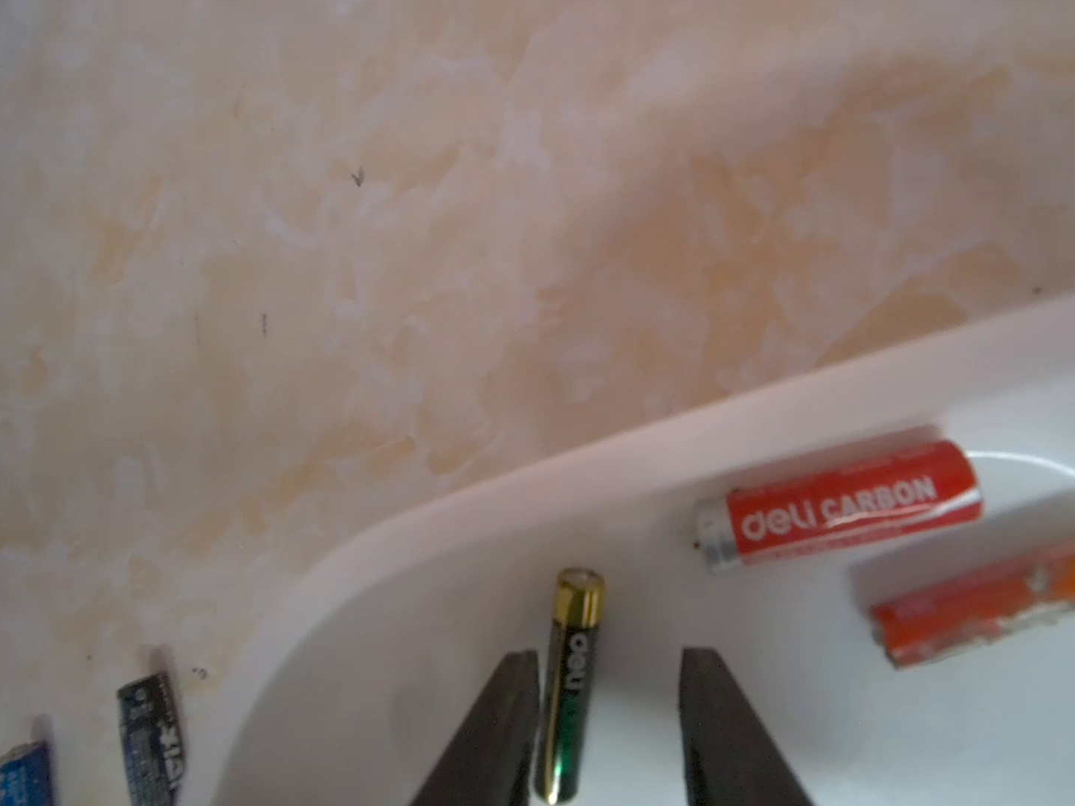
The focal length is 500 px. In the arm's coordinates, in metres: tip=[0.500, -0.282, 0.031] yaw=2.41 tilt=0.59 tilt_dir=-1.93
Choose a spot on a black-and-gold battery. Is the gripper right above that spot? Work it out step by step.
Black-and-gold battery: at (572, 678)
Going straight down, the gripper lands at: (624, 639)
Offset right in the picture ≈ -0.010 m
Offset up in the picture ≈ -0.006 m
Picture right, in the arm's axes = (cos(yaw), sin(yaw)) = (cos(2.41), sin(2.41)) = (-0.744, 0.668)
Picture up, in the arm's axes = (-sin(yaw), cos(yaw)) = (-0.668, -0.744)
Move = offset right × picture right + offset up × picture up = -0.010 × (-0.744, 0.668) + (-0.006) × (-0.668, -0.744) = (0.011, -0.002) m
Target = tip + move = (0.500, -0.282) + (0.011, -0.002) = (0.511, -0.284) m
Distance to move = √(0.011² + (-0.002)²) = 0.011 m
Lined up (within 0.02 m)? 0.011 < 0.02, so yes
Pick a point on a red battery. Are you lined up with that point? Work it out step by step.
Red battery: at (840, 506)
Going straight down, the gripper lands at: (624, 639)
Offset right in the picture ≈ 0.044 m
Offset up in the picture ≈ 0.030 m
Picture right, in the arm's axes = (cos(yaw), sin(yaw)) = (cos(2.41), sin(2.41)) = (-0.744, 0.668)
Picture up, in the arm's axes = (-sin(yaw), cos(yaw)) = (-0.668, -0.744)
Move = offset right × picture right + offset up × picture up = 0.044 × (-0.744, 0.668) + 0.030 × (-0.668, -0.744) = (-0.053, 0.007) m
Target = tip + move = (0.500, -0.282) + (-0.053, 0.007) = (0.447, -0.275) m
Distance to move = √((-0.053)² + 0.007²) = 0.053 m
Lined up (within 0.02 m)? 0.053 ≥ 0.02, so no
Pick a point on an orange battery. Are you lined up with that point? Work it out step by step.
Orange battery: at (1012, 597)
Going straight down, the gripper lands at: (624, 639)
Offset right in the picture ≈ 0.072 m
Offset up in the picture ≈ 0.015 m
Picture right, in the arm's axes = (cos(yaw), sin(yaw)) = (cos(2.41), sin(2.41)) = (-0.744, 0.668)
Picture up, in the arm's axes = (-sin(yaw), cos(yaw)) = (-0.668, -0.744)
Move = offset right × picture right + offset up × picture up = 0.072 × (-0.744, 0.668) + 0.015 × (-0.668, -0.744) = (-0.064, 0.037) m
Target = tip + move = (0.500, -0.282) + (-0.064, 0.037) = (0.436, -0.245) m
Distance to move = √((-0.064)² + 0.037²) = 0.074 m
Lined up (within 0.02 m)? 0.074 ≥ 0.02, so no
